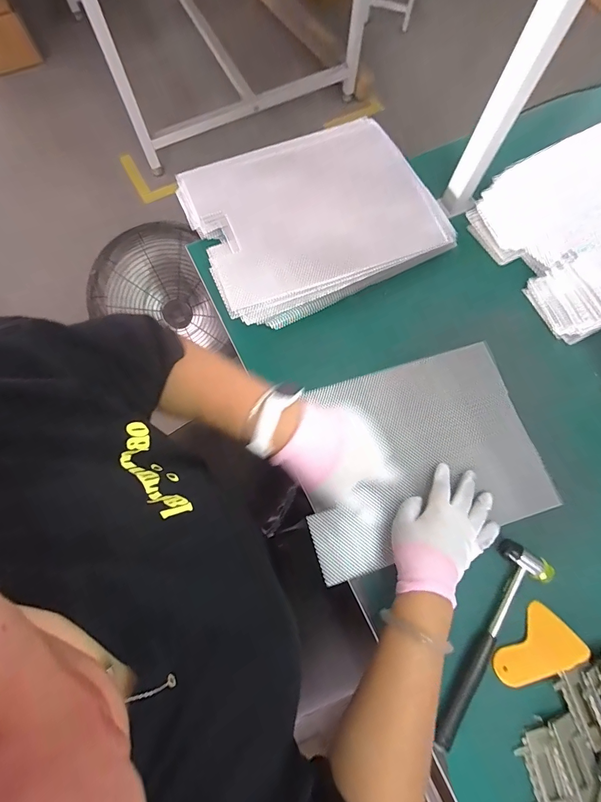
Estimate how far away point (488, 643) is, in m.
0.429
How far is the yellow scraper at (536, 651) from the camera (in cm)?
44.5
